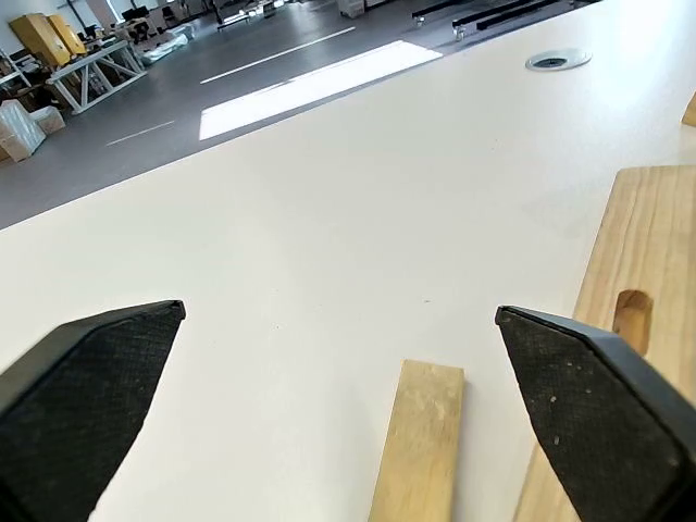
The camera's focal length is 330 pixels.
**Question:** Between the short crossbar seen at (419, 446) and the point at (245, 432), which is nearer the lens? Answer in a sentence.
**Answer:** Of the short crossbar seen at (419, 446) and the point at (245, 432), the one nearer the lens is the short crossbar seen at (419, 446).

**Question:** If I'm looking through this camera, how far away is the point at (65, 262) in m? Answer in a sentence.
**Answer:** The estimated depth of the point at (65, 262) from the camera is 0.301 m.

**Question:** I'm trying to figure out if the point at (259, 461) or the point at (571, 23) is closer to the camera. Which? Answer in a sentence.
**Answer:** Of the point at (259, 461) and the point at (571, 23), the one in front from the camera's view is the point at (259, 461).

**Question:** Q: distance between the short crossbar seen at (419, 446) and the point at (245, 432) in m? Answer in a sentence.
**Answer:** The direct distance between the short crossbar seen at (419, 446) and the point at (245, 432) works out to 0.081 m.

